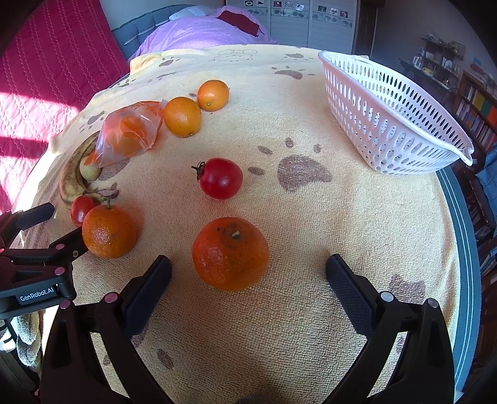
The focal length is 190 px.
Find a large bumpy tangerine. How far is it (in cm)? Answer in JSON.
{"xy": [230, 253], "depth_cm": 8.4}
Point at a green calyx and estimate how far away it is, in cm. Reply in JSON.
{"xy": [200, 169], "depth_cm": 12.6}
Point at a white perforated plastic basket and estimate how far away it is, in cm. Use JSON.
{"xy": [394, 121], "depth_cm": 8.2}
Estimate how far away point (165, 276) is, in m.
0.098
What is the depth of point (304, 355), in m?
0.077
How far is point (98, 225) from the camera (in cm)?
9.4
